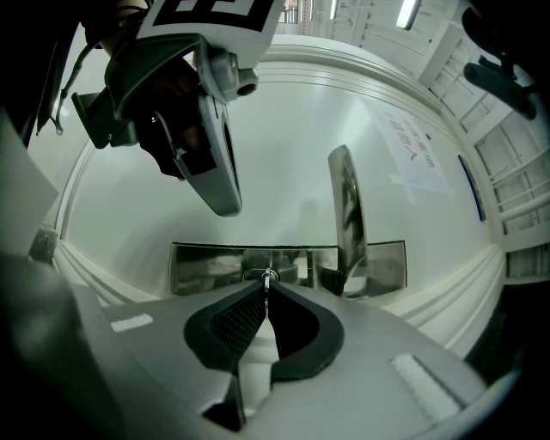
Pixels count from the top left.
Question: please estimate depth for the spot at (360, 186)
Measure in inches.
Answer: ~6.7 inches

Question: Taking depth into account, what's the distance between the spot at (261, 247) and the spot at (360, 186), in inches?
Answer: ~6.5 inches

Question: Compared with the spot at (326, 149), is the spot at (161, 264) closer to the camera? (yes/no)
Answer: Yes

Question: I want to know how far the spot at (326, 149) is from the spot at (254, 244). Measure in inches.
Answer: ~7.2 inches

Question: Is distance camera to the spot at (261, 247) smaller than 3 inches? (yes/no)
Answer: No

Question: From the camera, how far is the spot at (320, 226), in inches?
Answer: ~6.1 inches

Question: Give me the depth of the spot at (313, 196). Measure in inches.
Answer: ~6.6 inches

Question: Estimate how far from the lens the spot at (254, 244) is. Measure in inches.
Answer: ~6.0 inches

